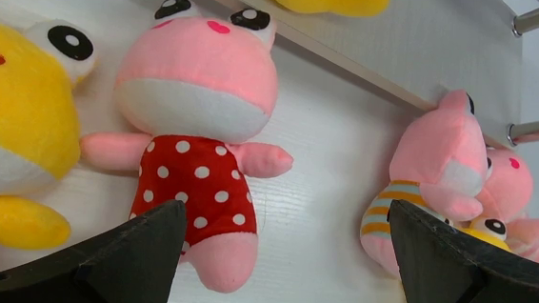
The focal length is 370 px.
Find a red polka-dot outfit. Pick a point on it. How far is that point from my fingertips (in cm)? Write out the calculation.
Where the fingertips would meet: at (287, 206), depth ≈ 14.9 cm
Red polka-dot outfit: at (194, 171), depth ≈ 22.6 cm
Ahead = object depth − fingertip depth = 22.6 − 14.9 = 7.7 cm
Right of the fingertips ≈ -5.9 cm
Down from the fingertips ≈ -1.3 cm
Straight-line distance = √(ahead² + right² + down²) = √(7.7² + (-5.9)² + (-1.3)²) = 9.8 cm
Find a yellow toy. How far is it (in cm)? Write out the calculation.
Pixel: (42, 63)
Edges: (44, 23), (44, 247)
Span in the image = 247 − 23 = 224 px
True span ≈ 12.6 cm
Depth = focal length × true span ÷ span in the image = 370 × 12.6 ÷ 224 = 20.8 cm
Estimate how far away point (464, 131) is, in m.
0.340
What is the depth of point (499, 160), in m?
0.428
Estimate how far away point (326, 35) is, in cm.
30.4
